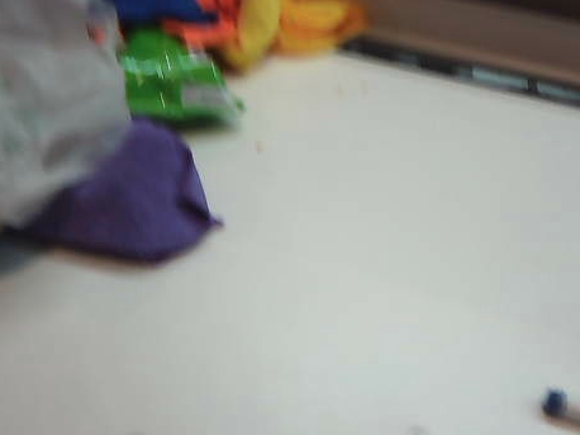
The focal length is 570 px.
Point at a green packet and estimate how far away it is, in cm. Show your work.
Position in the image: (175, 83)
Opposite edges: (181, 43), (181, 119)
Size in pixels = 119 - 43 = 76 px
Real size ≈ 7.3 cm
Distance = focal length * real size / size in pixels = 570 * 7.3 / 76 = 54.8 cm
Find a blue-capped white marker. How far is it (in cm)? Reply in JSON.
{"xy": [559, 406], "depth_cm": 35.8}
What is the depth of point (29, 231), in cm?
43.0
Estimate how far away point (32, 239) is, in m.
0.44
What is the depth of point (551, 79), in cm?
70.0
